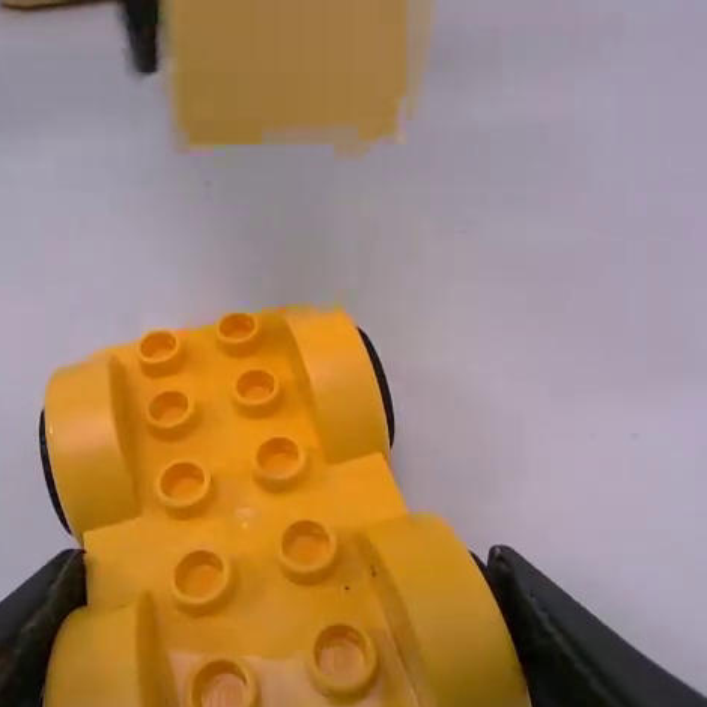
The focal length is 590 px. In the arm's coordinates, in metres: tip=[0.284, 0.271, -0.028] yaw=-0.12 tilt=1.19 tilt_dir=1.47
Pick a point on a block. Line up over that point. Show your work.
Block: at (294, 68)
Where the gripper would land: (292, 584)
Offset right in the image ≈ 0.004 m
Offset up in the image ≈ 0.043 m
Image right, in the arm's axes = (cos(yaw), sin(yaw)) = (cos(-0.12), sin(-0.12)) = (0.993, -0.120)
Image up, in the arm's axes = (-sin(yaw), cos(yaw)) = (0.120, 0.993)
Move = offset right × image right + offset up × image up = 0.004 × (0.993, -0.120) + 0.043 × (0.120, 0.993) = (0.009, 0.042) m
Goal = tip + move = (0.284, 0.271) + (0.009, 0.042) = (0.293, 0.313) m
Distance to move = √(0.009² + 0.042²) = 0.043 m
Lined up to begin with (within 0.02 m)? 0.043 ≥ 0.02, so no
